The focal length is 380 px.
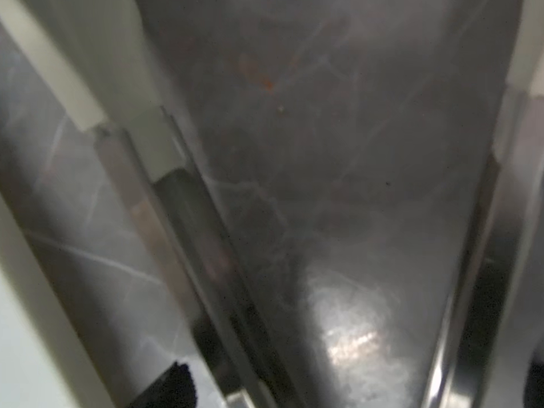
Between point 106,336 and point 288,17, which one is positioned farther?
point 106,336

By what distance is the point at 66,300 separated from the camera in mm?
121

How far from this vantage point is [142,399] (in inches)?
3.53

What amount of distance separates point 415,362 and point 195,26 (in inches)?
3.65

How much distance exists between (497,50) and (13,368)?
0.148 m

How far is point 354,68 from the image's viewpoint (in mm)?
80

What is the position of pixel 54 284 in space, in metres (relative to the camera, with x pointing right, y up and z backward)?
(-0.056, -0.019, -0.120)

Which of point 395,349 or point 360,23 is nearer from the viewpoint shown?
point 360,23

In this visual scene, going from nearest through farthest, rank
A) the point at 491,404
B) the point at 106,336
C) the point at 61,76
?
the point at 61,76 < the point at 491,404 < the point at 106,336

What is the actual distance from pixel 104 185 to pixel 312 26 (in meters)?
0.064

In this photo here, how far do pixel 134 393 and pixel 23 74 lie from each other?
8.4 cm

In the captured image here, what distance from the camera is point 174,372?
0.319 ft

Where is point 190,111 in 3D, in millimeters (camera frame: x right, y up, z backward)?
(-18, 21, -95)

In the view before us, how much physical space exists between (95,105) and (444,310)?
84 mm

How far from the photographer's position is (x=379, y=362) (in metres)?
0.099

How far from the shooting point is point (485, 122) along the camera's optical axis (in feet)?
0.245

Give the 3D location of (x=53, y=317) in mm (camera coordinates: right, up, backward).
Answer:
(-52, -25, -112)

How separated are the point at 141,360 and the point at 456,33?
11.4cm

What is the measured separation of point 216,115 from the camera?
9.3 cm

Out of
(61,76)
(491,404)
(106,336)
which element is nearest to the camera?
(61,76)

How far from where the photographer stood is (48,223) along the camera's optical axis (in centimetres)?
11.5

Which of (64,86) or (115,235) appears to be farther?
(115,235)

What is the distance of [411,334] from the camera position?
95 mm
